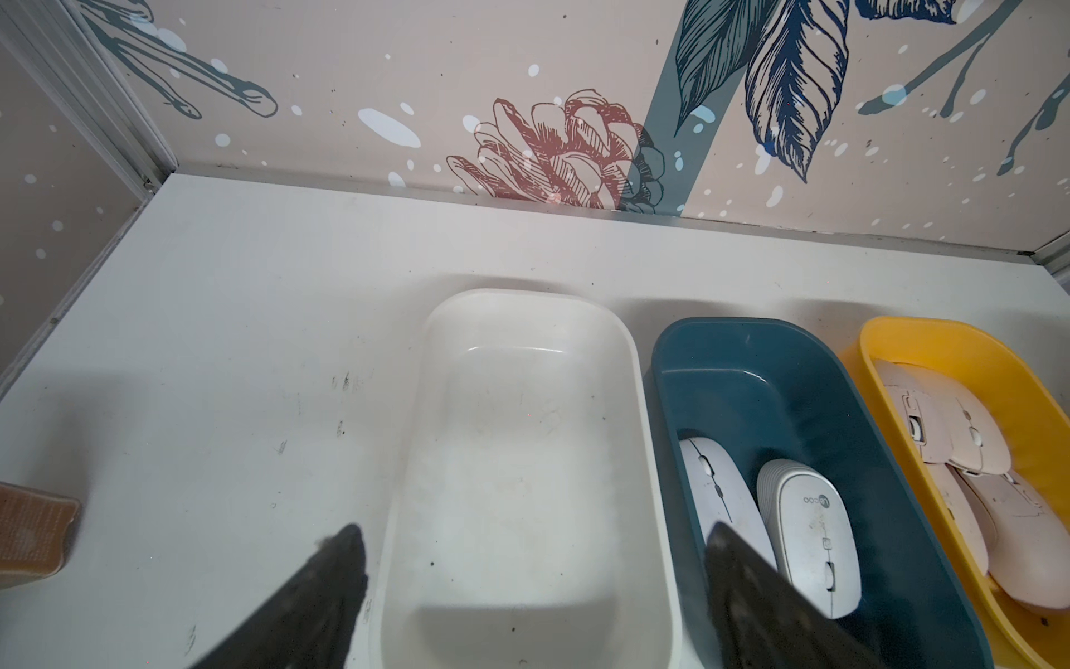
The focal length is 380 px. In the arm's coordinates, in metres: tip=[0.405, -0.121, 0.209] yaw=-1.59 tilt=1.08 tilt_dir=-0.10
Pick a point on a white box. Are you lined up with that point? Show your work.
White box: pixel (520, 297)
Where the gripper would land if lowered vertically: (489, 579)
Error right in the picture ≈ 0.011 m
Error up in the picture ≈ 0.178 m
Picture right, in the arm's axes = (cos(yaw), sin(yaw)) = (cos(-1.59), sin(-1.59)) = (-0.019, -1.000)
Picture up, in the arm's axes = (-sin(yaw), cos(yaw)) = (1.000, -0.019)
Move = error right × picture right + error up × picture up = 0.011 × (-0.019, -1.000) + 0.178 × (1.000, -0.019) = (0.178, -0.014) m
New position = tip + move = (0.405, -0.121) + (0.178, -0.014) = (0.583, -0.135) m
Length of the move = √(0.178² + (-0.014)²) = 0.179 m
Lined up (within 0.02 m)? 0.179 ≥ 0.02, so no
